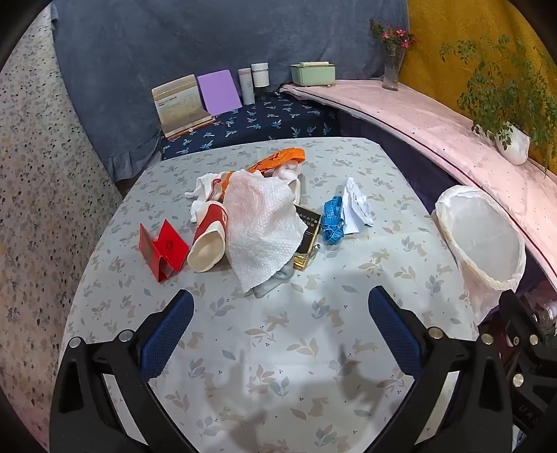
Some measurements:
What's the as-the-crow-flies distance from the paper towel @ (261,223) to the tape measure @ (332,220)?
3.9 inches
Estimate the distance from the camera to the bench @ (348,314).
9.0 inches
